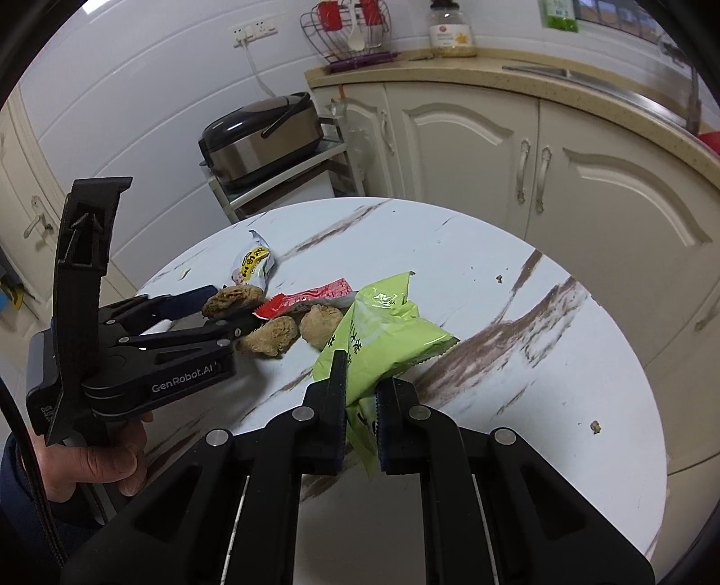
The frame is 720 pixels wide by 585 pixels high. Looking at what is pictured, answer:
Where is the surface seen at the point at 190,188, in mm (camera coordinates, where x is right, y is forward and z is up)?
(-620, 849, 376)

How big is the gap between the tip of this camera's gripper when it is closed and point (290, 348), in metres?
0.07

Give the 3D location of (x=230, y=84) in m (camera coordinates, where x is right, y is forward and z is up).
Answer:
(-0.449, 0.708, 0.726)

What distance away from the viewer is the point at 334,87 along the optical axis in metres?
0.77

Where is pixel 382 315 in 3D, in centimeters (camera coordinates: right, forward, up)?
(1.0, 11.2, -1.0)

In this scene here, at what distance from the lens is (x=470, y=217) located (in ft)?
0.73

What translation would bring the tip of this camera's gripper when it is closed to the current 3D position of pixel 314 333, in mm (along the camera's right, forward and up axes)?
(-26, 32, 11)

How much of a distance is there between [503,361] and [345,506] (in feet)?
0.38

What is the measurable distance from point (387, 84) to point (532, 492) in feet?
2.63

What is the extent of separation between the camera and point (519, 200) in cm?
49.5

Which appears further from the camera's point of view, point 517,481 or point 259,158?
point 259,158

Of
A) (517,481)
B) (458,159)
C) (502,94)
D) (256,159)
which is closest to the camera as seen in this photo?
(517,481)

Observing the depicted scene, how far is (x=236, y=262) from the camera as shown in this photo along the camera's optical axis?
0.793 feet

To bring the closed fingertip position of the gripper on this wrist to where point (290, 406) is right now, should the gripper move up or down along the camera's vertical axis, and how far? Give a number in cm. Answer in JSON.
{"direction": "down", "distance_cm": 3.2}

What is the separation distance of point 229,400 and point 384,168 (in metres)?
0.86

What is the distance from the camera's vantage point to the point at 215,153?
635 millimetres

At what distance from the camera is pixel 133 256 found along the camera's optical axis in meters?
0.83

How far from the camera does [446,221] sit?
225mm

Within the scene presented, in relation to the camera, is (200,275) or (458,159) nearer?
(200,275)

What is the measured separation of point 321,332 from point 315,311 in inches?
0.54

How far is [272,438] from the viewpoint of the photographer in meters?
0.07

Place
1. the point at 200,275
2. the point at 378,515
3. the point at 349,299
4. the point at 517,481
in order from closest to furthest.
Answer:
the point at 517,481
the point at 378,515
the point at 349,299
the point at 200,275

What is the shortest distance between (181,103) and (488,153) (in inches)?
37.88

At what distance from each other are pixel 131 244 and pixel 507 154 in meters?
1.23

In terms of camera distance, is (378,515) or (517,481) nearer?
(517,481)

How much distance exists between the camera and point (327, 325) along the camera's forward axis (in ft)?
0.53

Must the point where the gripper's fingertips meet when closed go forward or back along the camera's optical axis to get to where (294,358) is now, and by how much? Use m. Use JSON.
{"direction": "forward", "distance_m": 0.044}
